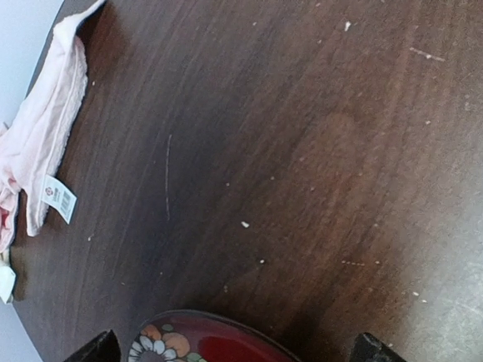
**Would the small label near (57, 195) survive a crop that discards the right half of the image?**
yes

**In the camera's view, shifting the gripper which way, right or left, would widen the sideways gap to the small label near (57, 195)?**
right

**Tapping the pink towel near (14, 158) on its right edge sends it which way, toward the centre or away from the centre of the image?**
away from the centre

